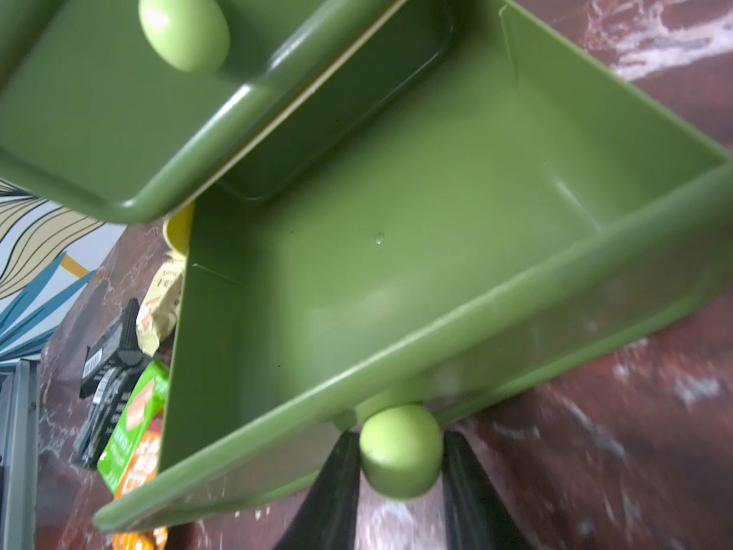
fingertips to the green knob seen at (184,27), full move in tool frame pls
6.7 cm left, 10.8 cm up, 5.3 cm forward
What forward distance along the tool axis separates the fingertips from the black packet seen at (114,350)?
15.4 cm
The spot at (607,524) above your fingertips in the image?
no
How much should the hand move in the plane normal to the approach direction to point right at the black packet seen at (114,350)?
25.8 cm left, 9.6 cm down
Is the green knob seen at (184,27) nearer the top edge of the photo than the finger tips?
yes
